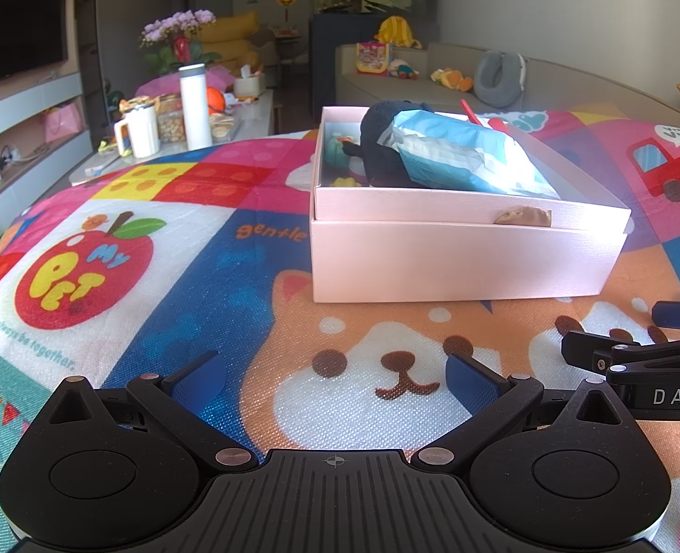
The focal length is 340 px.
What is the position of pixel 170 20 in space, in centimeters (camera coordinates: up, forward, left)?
(115.5, 109.3, 76.4)

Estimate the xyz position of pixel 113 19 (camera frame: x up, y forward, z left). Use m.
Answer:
(2.503, 2.075, 2.199)

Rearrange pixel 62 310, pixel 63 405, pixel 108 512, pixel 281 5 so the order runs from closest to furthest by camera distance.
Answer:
pixel 108 512 < pixel 63 405 < pixel 62 310 < pixel 281 5

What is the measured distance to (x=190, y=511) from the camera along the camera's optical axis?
43 mm

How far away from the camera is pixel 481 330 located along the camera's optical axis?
17.1 cm

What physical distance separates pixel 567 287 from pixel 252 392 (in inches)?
7.48

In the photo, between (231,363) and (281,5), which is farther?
(281,5)

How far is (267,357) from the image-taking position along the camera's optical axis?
0.156 m

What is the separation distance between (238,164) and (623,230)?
1.158ft

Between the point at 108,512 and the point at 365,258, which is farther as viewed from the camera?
the point at 365,258

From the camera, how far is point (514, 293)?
0.182m

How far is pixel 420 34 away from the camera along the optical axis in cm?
202.1

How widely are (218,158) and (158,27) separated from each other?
1.445 m

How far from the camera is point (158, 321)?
170 millimetres

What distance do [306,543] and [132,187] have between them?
0.363m

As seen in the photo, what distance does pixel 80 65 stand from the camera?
5.838ft

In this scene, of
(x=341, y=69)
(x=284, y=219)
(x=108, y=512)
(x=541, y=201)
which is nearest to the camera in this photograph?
(x=108, y=512)

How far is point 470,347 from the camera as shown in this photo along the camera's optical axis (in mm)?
162

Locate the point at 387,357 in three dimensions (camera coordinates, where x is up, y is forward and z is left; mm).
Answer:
(-38, 159, -22)

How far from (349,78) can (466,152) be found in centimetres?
196.3

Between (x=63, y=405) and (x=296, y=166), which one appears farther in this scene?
(x=296, y=166)

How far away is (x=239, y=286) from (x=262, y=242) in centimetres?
4.7

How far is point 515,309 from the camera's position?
0.598ft
